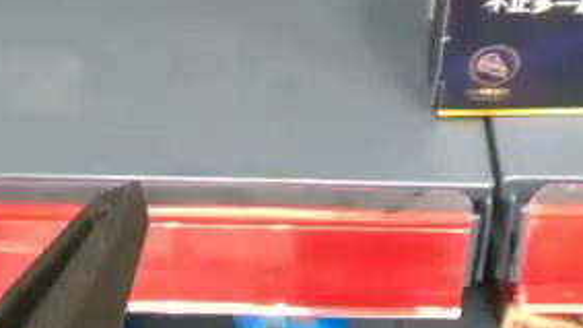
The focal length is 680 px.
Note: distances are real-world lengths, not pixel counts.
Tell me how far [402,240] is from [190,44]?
122mm

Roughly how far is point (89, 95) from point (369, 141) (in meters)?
0.107

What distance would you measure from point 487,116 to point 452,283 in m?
0.064

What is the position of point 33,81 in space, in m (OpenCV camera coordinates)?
(-0.097, -0.030, 0.271)

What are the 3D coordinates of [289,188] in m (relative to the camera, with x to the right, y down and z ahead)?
(0.000, 0.009, 0.228)

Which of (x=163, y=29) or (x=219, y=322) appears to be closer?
(x=163, y=29)

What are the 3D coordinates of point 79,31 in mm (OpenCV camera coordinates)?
(-86, -53, 291)

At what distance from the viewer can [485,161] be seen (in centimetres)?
23.0

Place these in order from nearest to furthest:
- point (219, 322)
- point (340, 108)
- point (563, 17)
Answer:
point (563, 17), point (340, 108), point (219, 322)

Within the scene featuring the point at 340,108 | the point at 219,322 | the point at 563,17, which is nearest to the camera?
the point at 563,17

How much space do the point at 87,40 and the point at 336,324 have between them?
34.5 cm

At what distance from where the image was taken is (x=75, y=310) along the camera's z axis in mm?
93

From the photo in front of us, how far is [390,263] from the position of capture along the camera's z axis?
0.226m

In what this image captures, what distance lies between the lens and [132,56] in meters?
0.279

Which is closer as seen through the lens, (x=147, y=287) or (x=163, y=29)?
(x=147, y=287)

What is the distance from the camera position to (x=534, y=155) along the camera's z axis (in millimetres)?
228

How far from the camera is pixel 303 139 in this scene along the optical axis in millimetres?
242

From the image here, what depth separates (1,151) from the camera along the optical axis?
0.809 feet

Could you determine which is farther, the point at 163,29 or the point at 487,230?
the point at 163,29

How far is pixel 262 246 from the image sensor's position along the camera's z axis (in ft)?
0.746

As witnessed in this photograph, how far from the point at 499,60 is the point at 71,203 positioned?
0.152 m

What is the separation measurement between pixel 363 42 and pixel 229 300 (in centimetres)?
11.7

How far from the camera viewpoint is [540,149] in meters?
0.229
